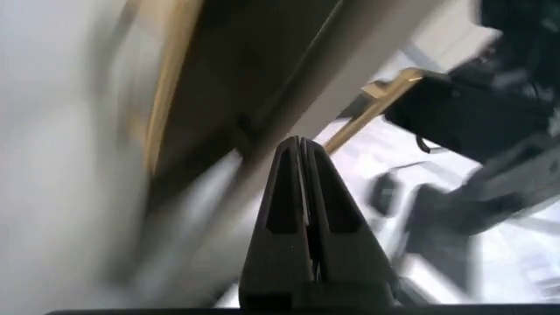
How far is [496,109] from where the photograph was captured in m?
0.194

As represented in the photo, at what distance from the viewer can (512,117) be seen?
7.34 inches

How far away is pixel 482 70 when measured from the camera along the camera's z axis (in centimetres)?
20.1

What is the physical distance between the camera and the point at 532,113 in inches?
7.04

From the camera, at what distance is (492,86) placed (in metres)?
0.196
